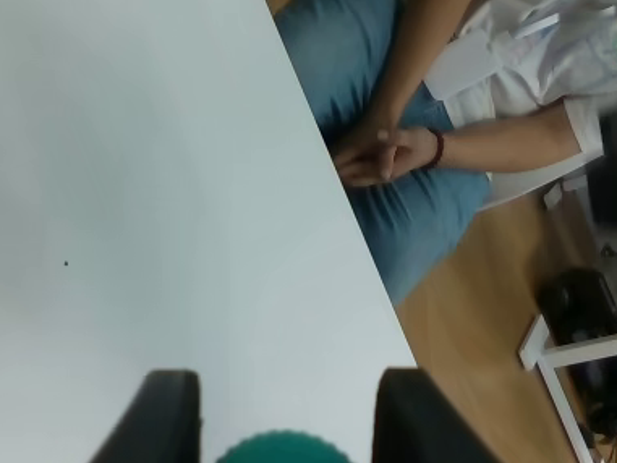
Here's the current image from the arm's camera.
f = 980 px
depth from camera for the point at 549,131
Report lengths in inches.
55.0in

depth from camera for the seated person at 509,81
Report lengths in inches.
55.5in

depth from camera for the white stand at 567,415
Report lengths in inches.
115.1in

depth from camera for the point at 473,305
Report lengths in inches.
101.9in

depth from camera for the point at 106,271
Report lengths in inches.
18.7in

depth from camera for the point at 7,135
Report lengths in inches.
17.5in

